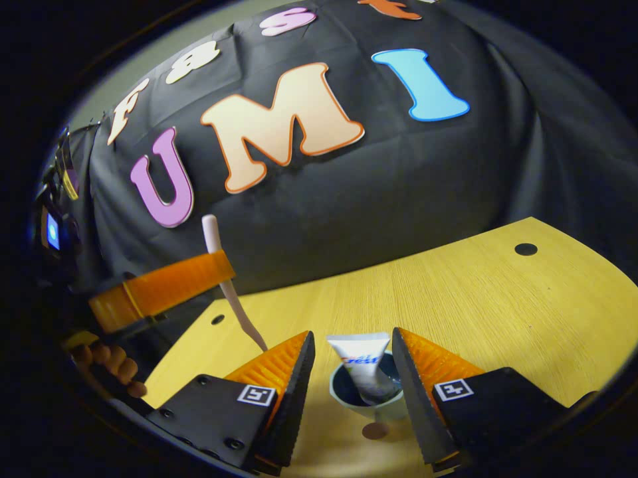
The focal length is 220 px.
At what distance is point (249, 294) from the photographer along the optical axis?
598 mm

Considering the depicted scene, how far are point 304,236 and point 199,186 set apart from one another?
33.3 centimetres

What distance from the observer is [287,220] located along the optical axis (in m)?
0.516

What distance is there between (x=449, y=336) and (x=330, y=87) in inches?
26.05

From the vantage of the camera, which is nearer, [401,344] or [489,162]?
[401,344]

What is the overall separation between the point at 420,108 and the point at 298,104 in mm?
315

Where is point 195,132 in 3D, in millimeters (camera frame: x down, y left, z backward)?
(-344, 371, -466)

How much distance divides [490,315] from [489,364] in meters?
0.102

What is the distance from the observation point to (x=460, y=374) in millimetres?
67

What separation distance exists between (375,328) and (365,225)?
0.967 feet

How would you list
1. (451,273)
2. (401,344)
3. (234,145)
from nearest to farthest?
(401,344), (451,273), (234,145)

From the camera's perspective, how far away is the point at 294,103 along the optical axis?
1.454 ft

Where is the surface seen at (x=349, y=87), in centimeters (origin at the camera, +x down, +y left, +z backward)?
(-45.0, -5.9, -41.9)

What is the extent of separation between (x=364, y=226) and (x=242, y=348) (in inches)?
16.87

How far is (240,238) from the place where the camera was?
1.735 ft

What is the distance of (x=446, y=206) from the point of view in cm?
48.5

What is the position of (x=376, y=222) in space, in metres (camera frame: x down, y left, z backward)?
(-0.049, -0.143, -0.520)

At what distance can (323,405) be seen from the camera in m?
0.202

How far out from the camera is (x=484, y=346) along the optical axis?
18.2 centimetres

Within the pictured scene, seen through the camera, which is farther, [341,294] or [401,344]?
[341,294]

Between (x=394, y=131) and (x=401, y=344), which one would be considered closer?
(x=401, y=344)

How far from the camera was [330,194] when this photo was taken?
0.502 meters

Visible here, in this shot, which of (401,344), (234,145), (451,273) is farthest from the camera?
(234,145)
